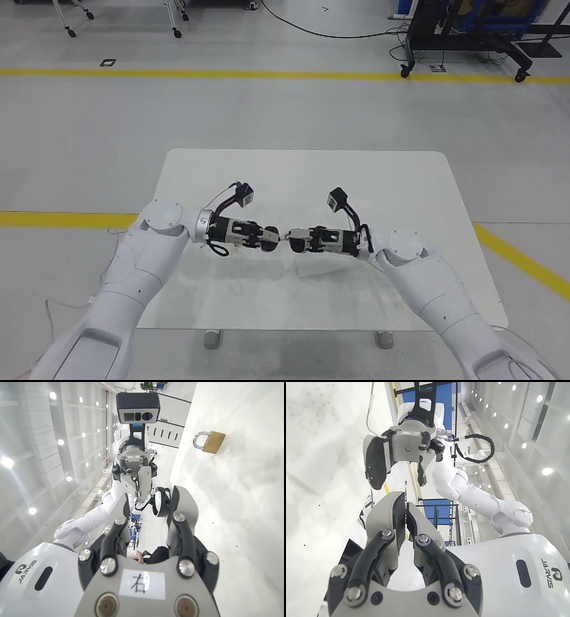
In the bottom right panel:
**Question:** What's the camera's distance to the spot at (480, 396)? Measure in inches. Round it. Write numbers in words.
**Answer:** two hundred forty-three inches

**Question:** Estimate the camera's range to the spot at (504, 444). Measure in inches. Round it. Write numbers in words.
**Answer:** two hundred sixteen inches

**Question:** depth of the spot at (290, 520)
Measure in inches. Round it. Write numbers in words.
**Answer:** six inches

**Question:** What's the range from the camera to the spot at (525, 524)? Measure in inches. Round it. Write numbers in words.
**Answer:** twenty-one inches

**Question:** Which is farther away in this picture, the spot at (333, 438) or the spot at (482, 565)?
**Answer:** the spot at (482, 565)

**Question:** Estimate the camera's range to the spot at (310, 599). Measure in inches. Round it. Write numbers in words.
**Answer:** seven inches

